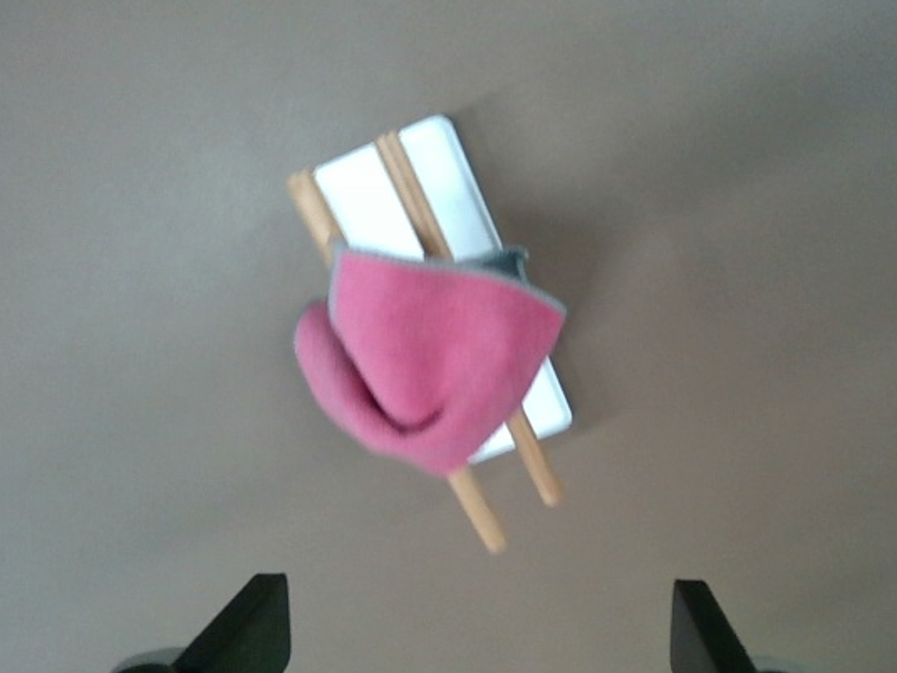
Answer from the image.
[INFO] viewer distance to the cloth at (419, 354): 34.3 cm
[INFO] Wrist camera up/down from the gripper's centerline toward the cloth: up
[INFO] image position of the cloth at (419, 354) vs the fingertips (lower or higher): higher
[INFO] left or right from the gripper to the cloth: left
